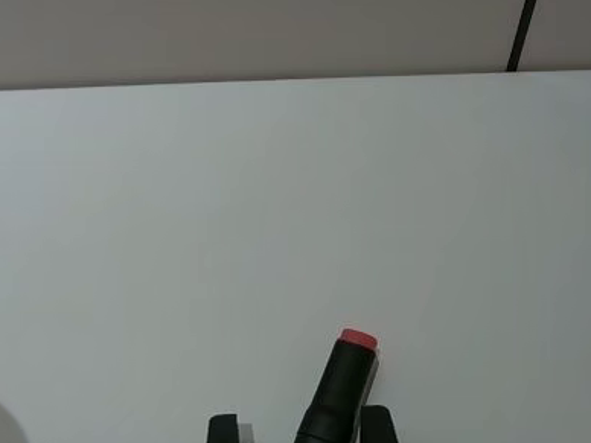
(1) Let me know whether point (x=203, y=387) is farther from the camera than 10 cm. Format: JSON
Solution: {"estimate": true}
(2) What is the distance between point (x=226, y=57) and point (x=480, y=14), measured point to point in centimeters? Format: JSON
Solution: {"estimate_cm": 11.6}
(3) What's the depth to point (x=226, y=57) in centimeters? Format: JSON
Solution: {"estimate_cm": 28.9}
(4) From where the camera stands, is point (x=576, y=416) or point (x=78, y=160) closer? Format: JSON
Solution: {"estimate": "point (x=576, y=416)"}
(5) Answer this for the image: point (x=233, y=378) closer to the camera than point (x=480, y=14)? Format: JSON
Solution: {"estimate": true}
(6) So how far away from us is point (x=561, y=388) in this picture in centimeters? Format: JSON
Solution: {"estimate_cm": 20.9}
